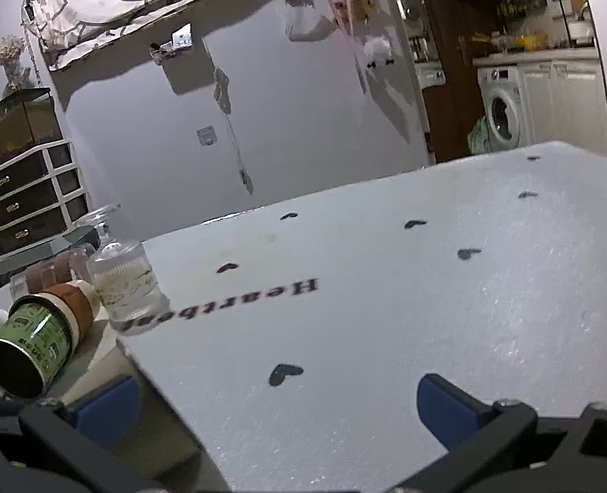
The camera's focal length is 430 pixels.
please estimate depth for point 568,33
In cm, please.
170.8 centimetres

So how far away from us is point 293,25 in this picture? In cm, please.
116.8 centimetres

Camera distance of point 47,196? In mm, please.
1127 millimetres

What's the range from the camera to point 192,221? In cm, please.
137.9 centimetres

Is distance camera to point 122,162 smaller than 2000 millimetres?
Yes

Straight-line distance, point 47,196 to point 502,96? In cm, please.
277.0 centimetres

